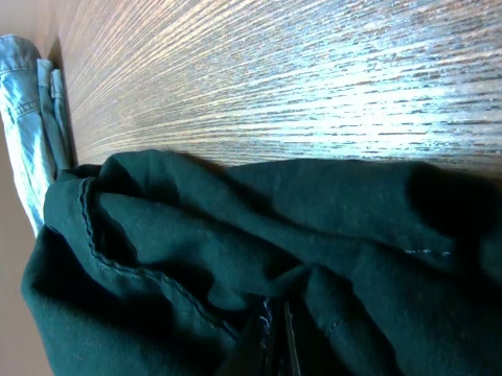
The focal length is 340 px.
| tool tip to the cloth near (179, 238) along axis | 29 mm. |
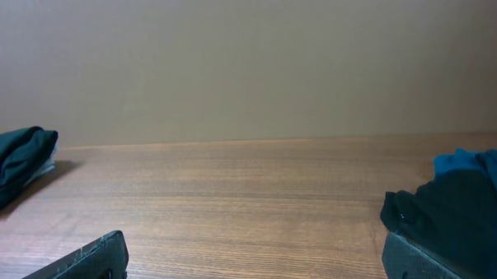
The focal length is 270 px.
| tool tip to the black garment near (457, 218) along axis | 180 mm. |
